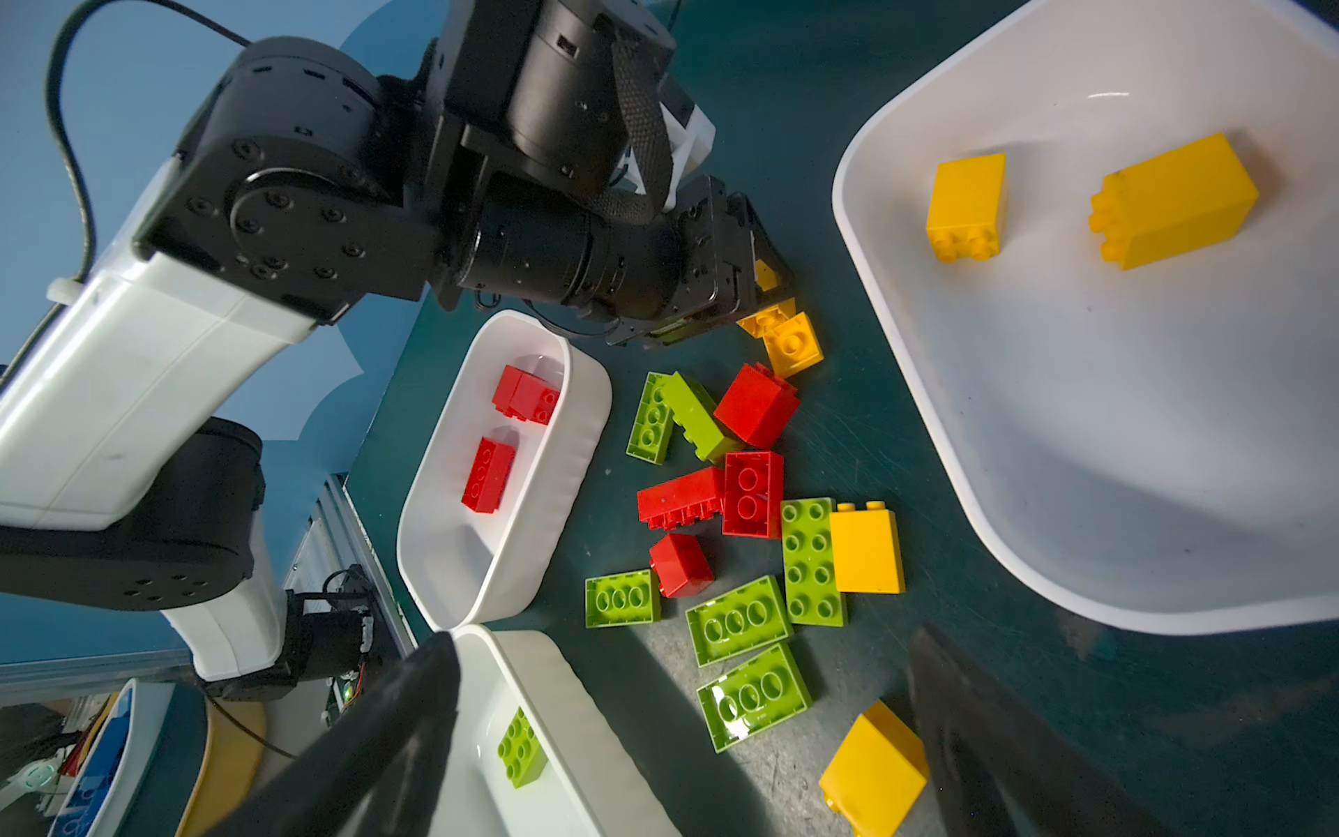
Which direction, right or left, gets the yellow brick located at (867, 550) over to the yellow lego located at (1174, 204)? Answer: right
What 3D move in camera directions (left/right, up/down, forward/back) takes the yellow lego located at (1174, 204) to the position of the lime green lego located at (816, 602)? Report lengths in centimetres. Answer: 13.3 cm left, 18.3 cm down and 5.9 cm forward
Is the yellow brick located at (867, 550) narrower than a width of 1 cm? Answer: no
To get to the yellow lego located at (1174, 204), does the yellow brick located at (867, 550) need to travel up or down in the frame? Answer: up
